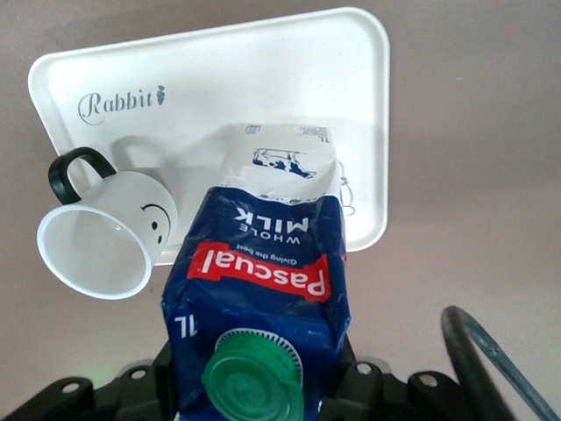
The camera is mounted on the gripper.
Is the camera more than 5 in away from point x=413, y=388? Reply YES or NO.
NO
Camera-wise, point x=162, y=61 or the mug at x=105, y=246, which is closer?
point x=162, y=61
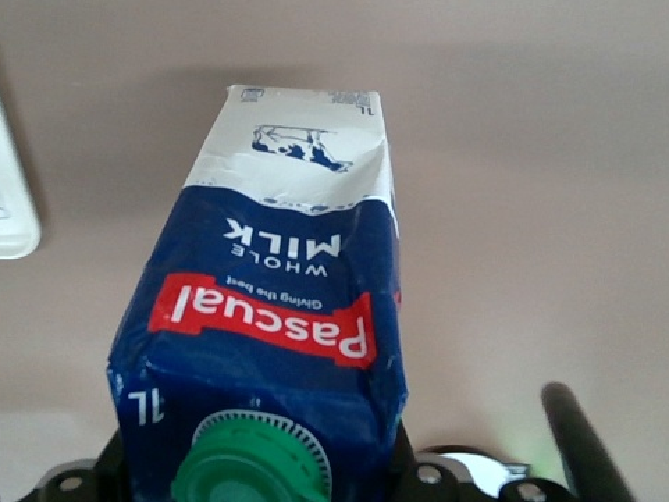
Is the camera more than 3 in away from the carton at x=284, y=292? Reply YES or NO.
YES
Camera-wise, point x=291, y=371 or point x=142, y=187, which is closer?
point x=291, y=371
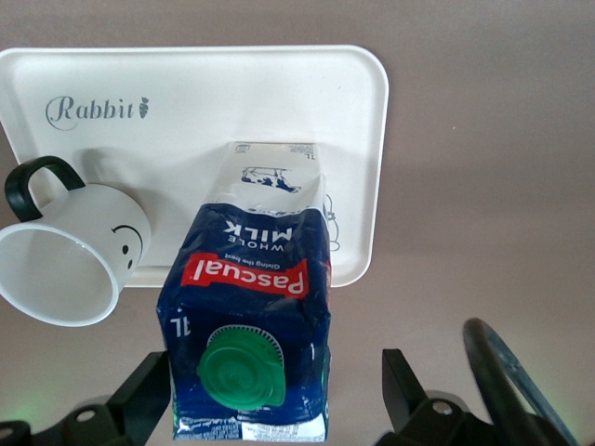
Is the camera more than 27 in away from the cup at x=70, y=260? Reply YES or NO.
NO
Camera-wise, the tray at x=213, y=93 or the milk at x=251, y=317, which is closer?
milk
